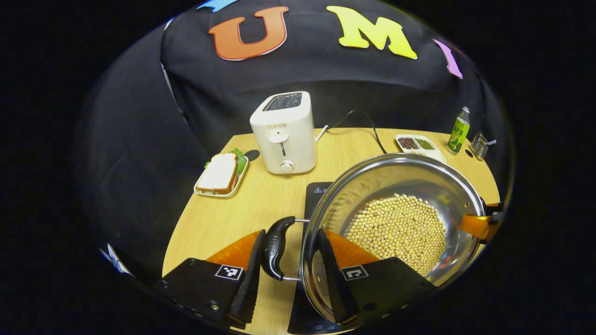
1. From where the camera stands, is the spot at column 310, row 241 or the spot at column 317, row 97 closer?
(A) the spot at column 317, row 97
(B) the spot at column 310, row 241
(B)
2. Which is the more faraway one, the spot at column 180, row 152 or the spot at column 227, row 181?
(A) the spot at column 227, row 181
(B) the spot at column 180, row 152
(B)
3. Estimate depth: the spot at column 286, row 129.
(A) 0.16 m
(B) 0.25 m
(B)
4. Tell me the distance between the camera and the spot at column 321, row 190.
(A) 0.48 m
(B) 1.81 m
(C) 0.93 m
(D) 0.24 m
(D)
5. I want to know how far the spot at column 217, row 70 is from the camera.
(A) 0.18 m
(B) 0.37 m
(B)
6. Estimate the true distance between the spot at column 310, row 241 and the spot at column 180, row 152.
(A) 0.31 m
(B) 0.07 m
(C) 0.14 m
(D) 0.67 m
(D)
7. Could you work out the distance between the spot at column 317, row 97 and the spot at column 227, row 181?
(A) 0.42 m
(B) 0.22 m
(A)
